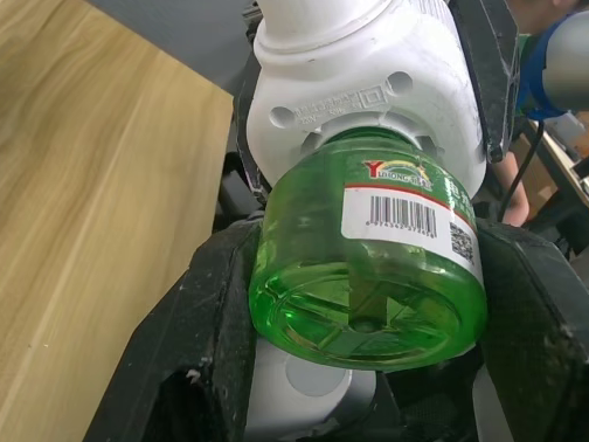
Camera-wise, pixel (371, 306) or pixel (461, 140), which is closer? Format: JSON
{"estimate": "pixel (371, 306)"}
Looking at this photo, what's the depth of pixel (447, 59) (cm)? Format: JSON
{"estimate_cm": 9.0}
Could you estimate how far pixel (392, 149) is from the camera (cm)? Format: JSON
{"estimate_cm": 8.2}
